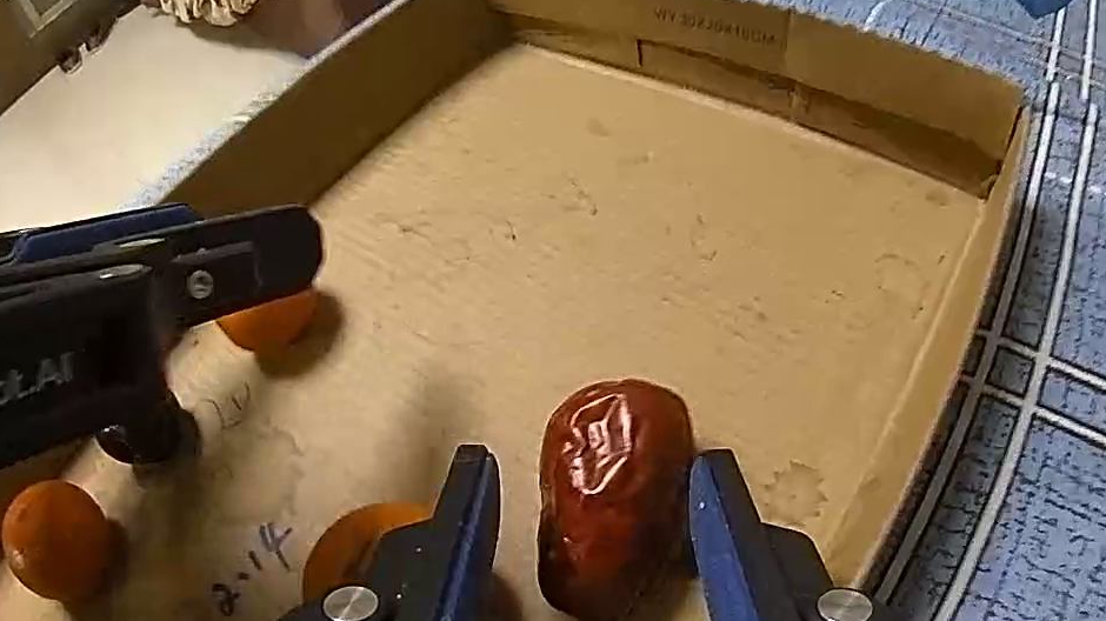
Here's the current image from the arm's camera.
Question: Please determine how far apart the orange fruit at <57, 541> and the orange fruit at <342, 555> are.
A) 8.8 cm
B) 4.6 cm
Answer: A) 8.8 cm

